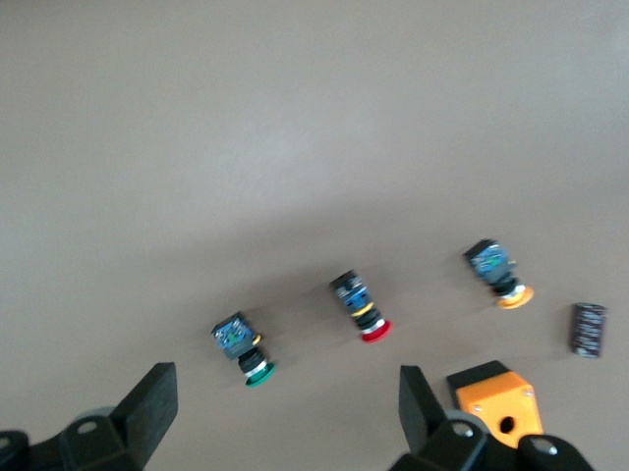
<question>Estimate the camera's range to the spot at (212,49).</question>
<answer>About 40.5 cm</answer>
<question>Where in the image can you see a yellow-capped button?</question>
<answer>(499,274)</answer>
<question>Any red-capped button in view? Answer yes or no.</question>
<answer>Yes</answer>
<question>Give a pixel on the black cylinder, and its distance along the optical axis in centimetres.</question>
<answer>(588,328), 45.6 cm</answer>
